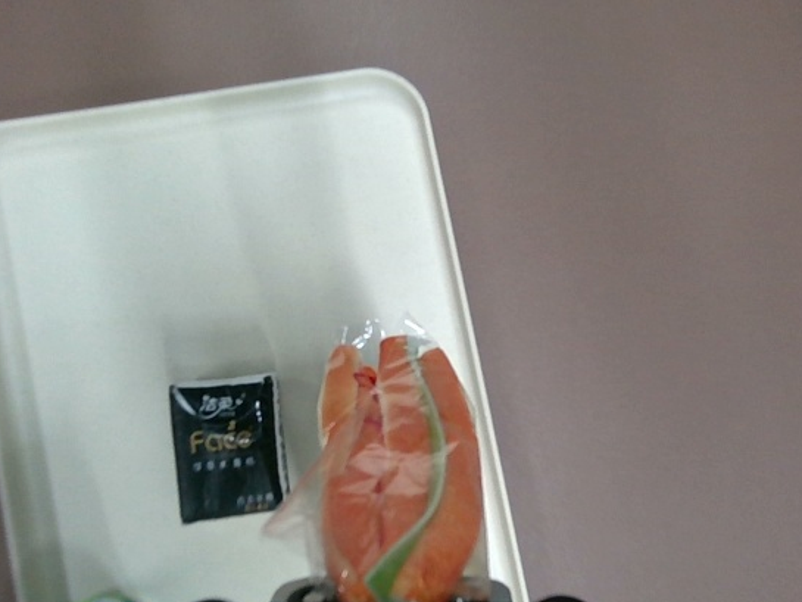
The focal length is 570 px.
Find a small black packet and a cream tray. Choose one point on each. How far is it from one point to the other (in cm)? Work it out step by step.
Small black packet: at (228, 446), depth ≈ 29.4 cm
Cream tray: at (155, 236), depth ≈ 32.6 cm
Difference across the image ≈ 12.9 cm
Depth difference = 32.6 - 29.4 = 3.2 cm
Total distance = √(difference across the image² + depth difference²) = √(12.9² + 3.2²) = 13.3 cm
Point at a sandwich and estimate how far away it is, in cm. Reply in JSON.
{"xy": [402, 477], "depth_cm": 12.8}
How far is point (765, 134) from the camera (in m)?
0.367
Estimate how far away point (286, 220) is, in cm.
33.3
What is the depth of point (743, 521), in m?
0.350
